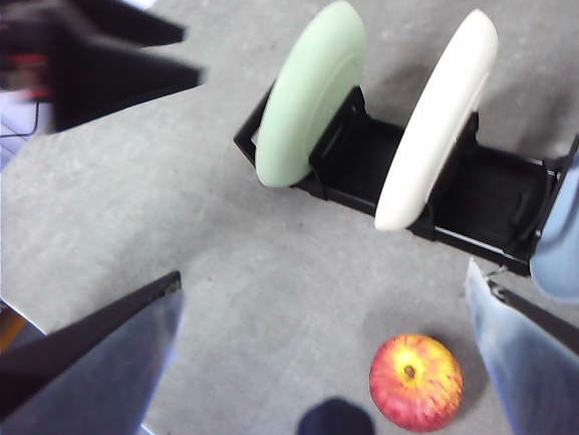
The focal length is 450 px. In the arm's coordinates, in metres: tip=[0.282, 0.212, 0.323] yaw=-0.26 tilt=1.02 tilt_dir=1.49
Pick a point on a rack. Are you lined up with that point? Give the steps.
Rack: at (491, 194)
Going straight down, the gripper lands at: (422, 429)
Offset right in the picture ≈ 0.090 m
Offset up in the picture ≈ 0.217 m
Picture right, in the arm's axes = (cos(yaw), sin(yaw)) = (cos(-0.26), sin(-0.26)) = (0.966, -0.257)
Picture up, in the arm's axes = (-sin(yaw), cos(yaw)) = (0.257, 0.966)
Move = offset right × picture right + offset up × picture up = 0.090 × (0.966, -0.257) + 0.217 × (0.257, 0.966) = (0.143, 0.186) m
Goal = tip + move = (0.282, 0.212) + (0.143, 0.186) = (0.425, 0.398) m
Distance to move = √(0.143² + 0.186²) = 0.235 m
Lined up (within 0.02 m)? 0.235 ≥ 0.02, so no
